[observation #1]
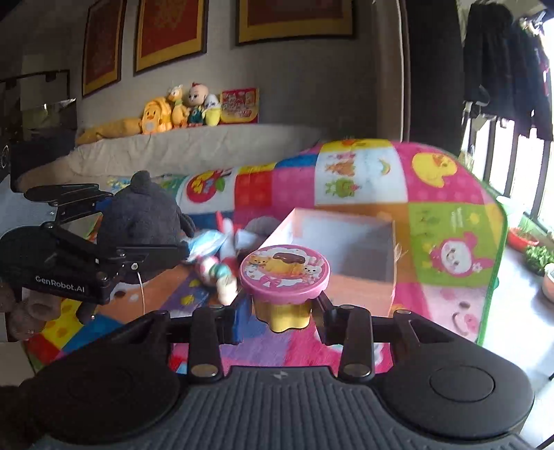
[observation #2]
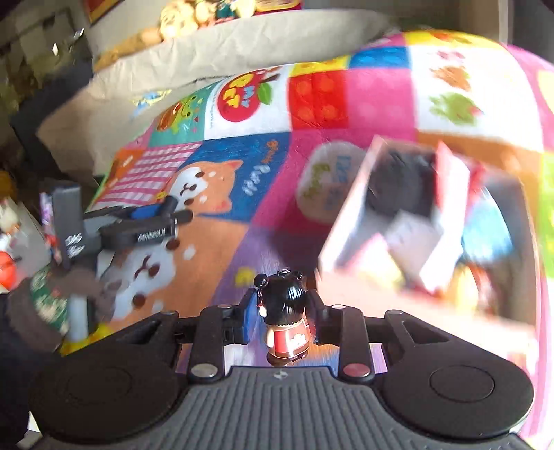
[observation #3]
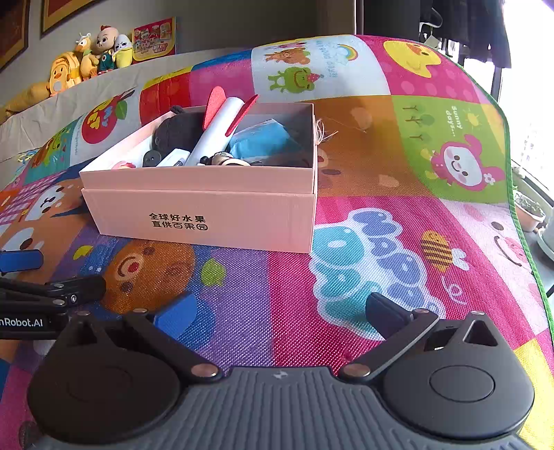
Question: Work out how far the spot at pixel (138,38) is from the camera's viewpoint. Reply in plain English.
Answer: The spot at pixel (138,38) sits 0.869 m from the camera.

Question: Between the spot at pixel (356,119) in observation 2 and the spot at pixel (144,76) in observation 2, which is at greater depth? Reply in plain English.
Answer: Comparing the spot at pixel (144,76) in observation 2 and the spot at pixel (356,119) in observation 2, the more distant object is the spot at pixel (144,76) in observation 2.

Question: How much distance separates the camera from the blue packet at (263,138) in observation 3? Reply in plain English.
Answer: The scene depth at the blue packet at (263,138) in observation 3 is 0.243 m.

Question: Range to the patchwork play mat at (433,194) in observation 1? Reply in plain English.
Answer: The image puts the patchwork play mat at (433,194) in observation 1 at a depth of 0.486 m.

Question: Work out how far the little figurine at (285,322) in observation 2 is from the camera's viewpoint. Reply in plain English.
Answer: The camera's distance to the little figurine at (285,322) in observation 2 comes out to 0.127 m.

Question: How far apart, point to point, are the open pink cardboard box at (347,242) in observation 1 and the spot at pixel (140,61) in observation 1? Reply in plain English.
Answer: The actual distance between the open pink cardboard box at (347,242) in observation 1 and the spot at pixel (140,61) in observation 1 is close to 2.028 m.

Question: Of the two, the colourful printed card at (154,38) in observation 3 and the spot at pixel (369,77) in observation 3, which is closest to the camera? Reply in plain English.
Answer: The colourful printed card at (154,38) in observation 3 and the spot at pixel (369,77) in observation 3 differ in depth, and the closer of them is the spot at pixel (369,77) in observation 3.

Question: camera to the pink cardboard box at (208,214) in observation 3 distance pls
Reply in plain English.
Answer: The z-distance from the camera to the pink cardboard box at (208,214) in observation 3 is 0.179 m.

